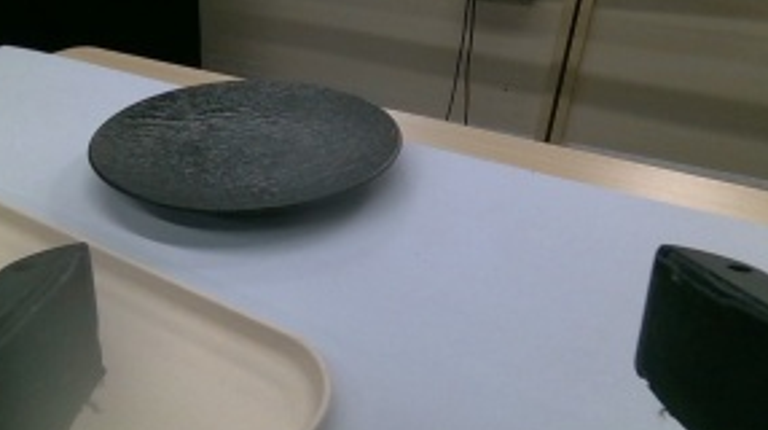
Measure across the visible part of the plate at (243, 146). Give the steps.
Actual span ≈ 20.2 cm
Opposite edges: (89, 147), (398, 147)
Apparent span = 398 − 89 = 309 px
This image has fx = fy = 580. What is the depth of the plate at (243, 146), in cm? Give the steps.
Depth = focal length × actual span ÷ apparent span = 580 × 20.2 ÷ 309 = 37.9 cm
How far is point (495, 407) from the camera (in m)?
0.229
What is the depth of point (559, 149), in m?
0.481
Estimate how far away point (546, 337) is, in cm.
26.2
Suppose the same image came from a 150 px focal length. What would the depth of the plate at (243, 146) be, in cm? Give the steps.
Depth = focal length × actual span ÷ apparent span = 150 × 20.2 ÷ 309 = 9.8 cm
